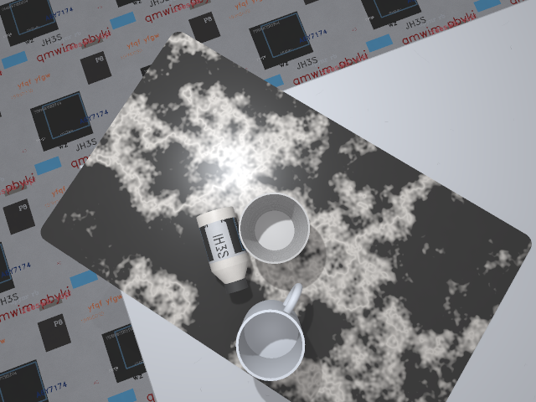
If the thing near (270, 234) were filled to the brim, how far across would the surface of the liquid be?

8.2 centimetres.

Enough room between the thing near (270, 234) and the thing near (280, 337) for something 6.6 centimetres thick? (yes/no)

No.

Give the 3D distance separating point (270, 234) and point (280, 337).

14.3 centimetres.

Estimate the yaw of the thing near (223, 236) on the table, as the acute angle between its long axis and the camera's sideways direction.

73 degrees.

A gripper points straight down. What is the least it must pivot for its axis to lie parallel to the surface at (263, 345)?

90 degrees.

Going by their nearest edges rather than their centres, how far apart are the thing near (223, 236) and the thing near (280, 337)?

2.7 centimetres.

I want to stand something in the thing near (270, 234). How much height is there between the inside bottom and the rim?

8.5 centimetres.

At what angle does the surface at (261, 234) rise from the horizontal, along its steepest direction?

0 degrees.

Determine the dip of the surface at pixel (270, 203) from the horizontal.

81 degrees.

